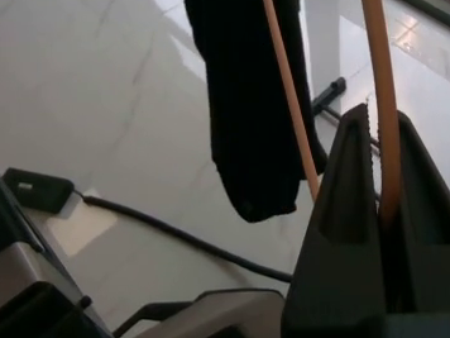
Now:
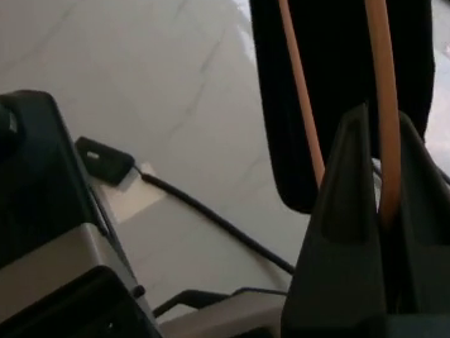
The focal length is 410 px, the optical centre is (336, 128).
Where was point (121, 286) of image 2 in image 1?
[64, 299]
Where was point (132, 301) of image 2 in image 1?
[78, 312]
